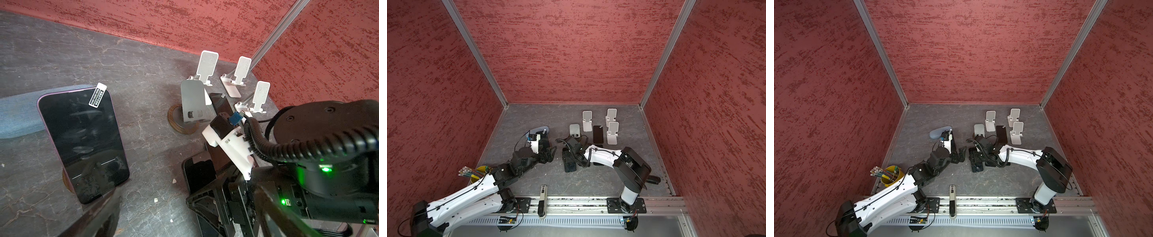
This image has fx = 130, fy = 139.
sideways offset the purple phone at (81, 144) vs gripper

13.4 cm to the left

In gripper-forward terms, how far away is the purple phone at (81, 144) from the tips?

7.9 cm

